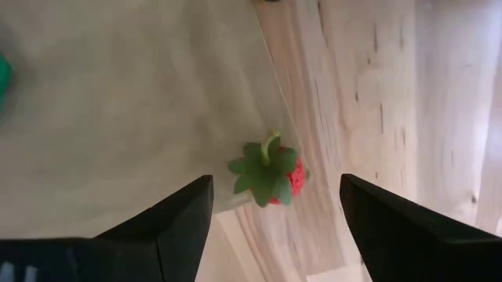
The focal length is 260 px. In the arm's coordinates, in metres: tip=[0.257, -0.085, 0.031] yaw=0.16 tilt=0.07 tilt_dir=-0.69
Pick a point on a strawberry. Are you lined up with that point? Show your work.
Strawberry: at (269, 169)
Spot straight below the gripper: (272, 157)
Error right in the image ≈ -0.002 m
Error up in the image ≈ -0.006 m
Image right, in the arm's axes = (cos(yaw), sin(yaw)) = (cos(0.16), sin(0.16)) = (0.987, 0.159)
Image up, in the arm's axes = (-sin(yaw), cos(yaw)) = (-0.159, 0.987)
Move = error right × image right + error up × image up = -0.002 × (0.987, 0.159) + (-0.006) × (-0.159, 0.987) = (-0.001, -0.006) m
Goal = tip + move = (0.257, -0.085) + (-0.001, -0.006) = (0.256, -0.091) m
Distance to move = √((-0.001)² + (-0.006)²) = 0.006 m
Lined up (within 0.02 m)? 0.006 < 0.02, so yes
